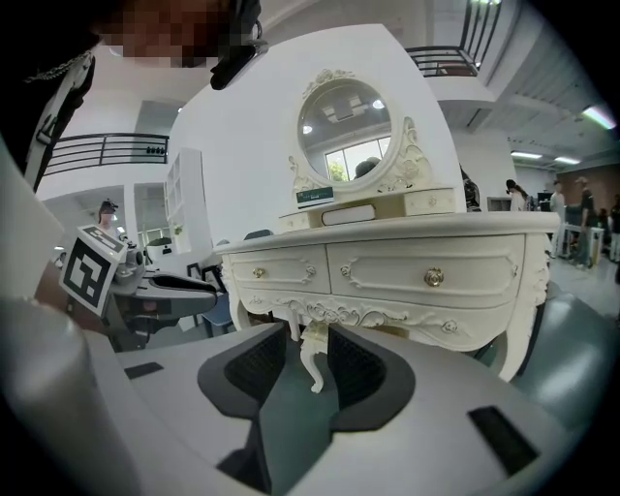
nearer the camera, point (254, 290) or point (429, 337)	point (429, 337)
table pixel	(387, 276)
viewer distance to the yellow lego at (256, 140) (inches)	No yellow lego in view
